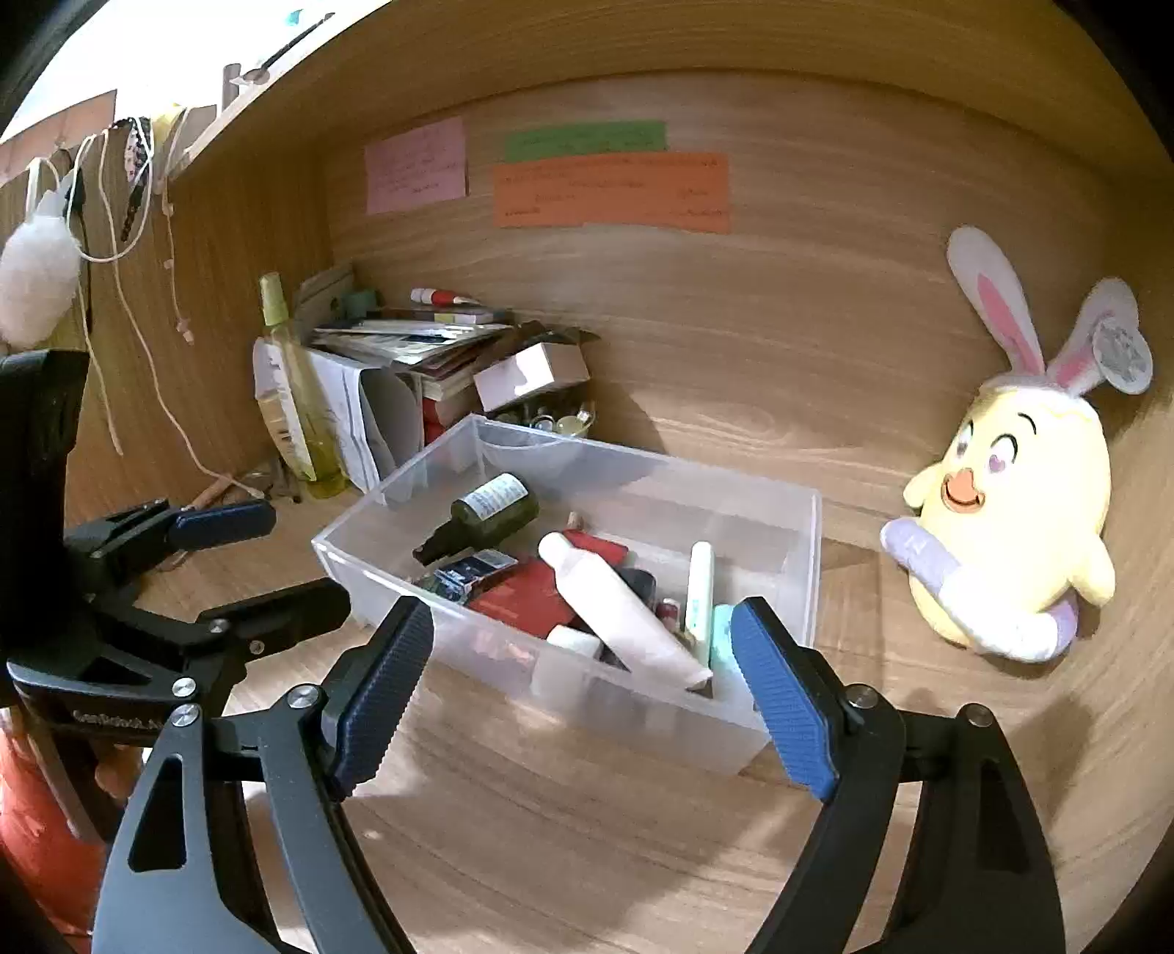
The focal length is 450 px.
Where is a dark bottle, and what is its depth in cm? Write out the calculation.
Location: (499, 508)
Edges: (416, 558), (529, 491)
Apparent size = √((529 − 416)² + (558 − 491)²) = 131 px
True size ≈ 9.2 cm
Distance from the camera = focal length × true size ÷ apparent size = 450 × 9.2 ÷ 131 = 31.6 cm
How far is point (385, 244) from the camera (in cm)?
42.4
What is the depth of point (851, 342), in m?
0.28
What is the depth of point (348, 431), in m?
0.35
